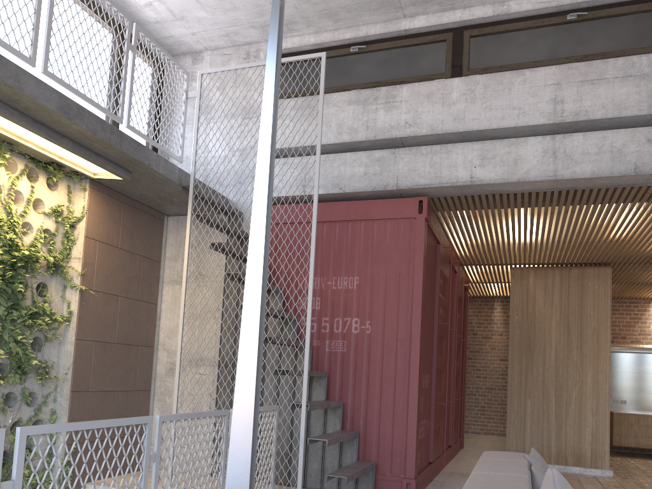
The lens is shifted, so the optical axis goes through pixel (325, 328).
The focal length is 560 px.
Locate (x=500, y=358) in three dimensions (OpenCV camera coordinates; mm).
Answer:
(4003, 679, 12834)

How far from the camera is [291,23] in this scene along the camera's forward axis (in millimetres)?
6143

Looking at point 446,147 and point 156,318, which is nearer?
point 446,147

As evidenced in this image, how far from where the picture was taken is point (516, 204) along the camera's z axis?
20.5 feet

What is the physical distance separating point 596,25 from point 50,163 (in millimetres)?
5335

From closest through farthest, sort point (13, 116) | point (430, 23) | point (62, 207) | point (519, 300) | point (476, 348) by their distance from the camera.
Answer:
1. point (13, 116)
2. point (62, 207)
3. point (430, 23)
4. point (519, 300)
5. point (476, 348)

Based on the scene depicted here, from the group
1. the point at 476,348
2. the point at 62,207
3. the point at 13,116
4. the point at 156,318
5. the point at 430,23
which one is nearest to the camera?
the point at 13,116

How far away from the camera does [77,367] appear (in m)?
5.38

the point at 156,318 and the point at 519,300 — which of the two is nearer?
the point at 156,318

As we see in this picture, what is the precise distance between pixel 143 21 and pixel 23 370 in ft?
13.4

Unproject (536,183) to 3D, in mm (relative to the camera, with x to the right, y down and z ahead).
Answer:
(2044, -1408, 5424)

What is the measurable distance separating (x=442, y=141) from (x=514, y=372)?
14.5ft

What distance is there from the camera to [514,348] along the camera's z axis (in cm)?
897

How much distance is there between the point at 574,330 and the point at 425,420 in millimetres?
3841

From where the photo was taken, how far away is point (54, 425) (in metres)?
2.55

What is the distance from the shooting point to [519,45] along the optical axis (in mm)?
5625

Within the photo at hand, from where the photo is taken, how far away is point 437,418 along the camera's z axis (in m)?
6.84

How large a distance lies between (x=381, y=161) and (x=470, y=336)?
7.98 m

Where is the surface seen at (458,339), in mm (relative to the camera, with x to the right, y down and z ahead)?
(2121, 167, 8922)

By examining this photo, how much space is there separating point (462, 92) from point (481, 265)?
4190 millimetres

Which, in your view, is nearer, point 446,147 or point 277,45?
point 277,45

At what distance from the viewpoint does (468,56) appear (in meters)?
5.76

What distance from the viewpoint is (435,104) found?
18.9 ft
